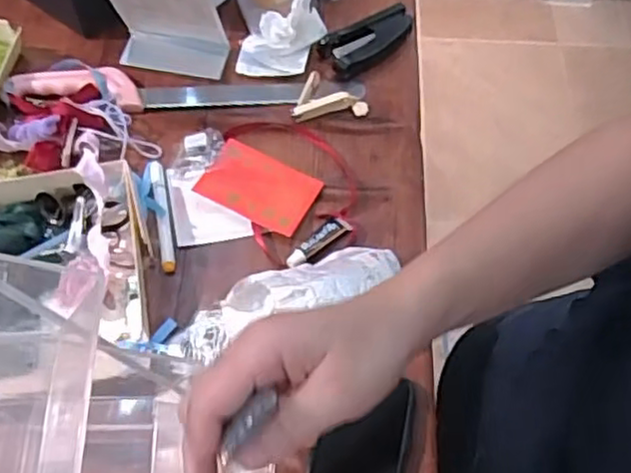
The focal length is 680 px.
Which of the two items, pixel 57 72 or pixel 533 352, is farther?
pixel 57 72

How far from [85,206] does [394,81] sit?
370 mm

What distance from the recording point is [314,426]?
1.003 feet

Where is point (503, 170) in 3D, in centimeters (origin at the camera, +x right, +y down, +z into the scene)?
(49.1, -17.3, 178.7)

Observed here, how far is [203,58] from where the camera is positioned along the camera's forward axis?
82.4cm

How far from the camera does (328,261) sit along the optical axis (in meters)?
0.65

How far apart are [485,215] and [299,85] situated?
0.43 m

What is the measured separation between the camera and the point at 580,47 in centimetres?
193.6

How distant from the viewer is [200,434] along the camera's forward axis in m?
0.30

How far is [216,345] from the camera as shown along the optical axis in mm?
625

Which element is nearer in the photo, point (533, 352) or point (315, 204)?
point (533, 352)

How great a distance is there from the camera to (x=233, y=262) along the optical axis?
2.235ft

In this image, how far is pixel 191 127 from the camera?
29.96 inches

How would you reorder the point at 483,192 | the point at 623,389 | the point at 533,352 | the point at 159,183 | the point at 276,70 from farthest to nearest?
the point at 483,192
the point at 276,70
the point at 159,183
the point at 533,352
the point at 623,389

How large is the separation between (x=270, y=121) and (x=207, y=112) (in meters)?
0.07

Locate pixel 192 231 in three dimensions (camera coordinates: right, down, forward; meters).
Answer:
(-0.124, -0.006, 0.691)

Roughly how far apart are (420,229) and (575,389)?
26.9cm

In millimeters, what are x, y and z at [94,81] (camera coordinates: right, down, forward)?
(-243, -171, 753)

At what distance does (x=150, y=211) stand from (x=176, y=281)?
0.09m

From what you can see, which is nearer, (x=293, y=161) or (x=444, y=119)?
(x=293, y=161)

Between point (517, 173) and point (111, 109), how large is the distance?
4.270 ft

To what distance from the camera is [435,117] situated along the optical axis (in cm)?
185.1

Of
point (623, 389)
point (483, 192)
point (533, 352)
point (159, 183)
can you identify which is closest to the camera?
point (623, 389)
